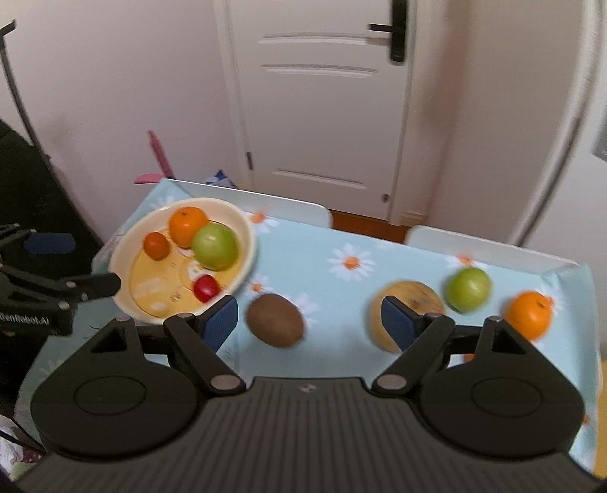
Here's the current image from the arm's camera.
Compared to 3 cm, is the kiwi at <275, 321> wider?
=> Yes.
Distance of the green apple at <216, 244> from the lens?
=> Somewhere near 29.9 cm.
